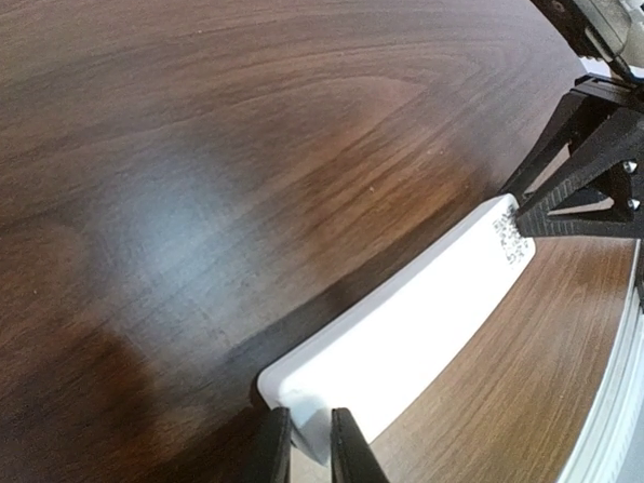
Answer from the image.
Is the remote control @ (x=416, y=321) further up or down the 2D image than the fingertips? up
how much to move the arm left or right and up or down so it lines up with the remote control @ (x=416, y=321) right by 0.035 m, then up by 0.012 m
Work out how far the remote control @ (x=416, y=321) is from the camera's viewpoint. 0.117 m
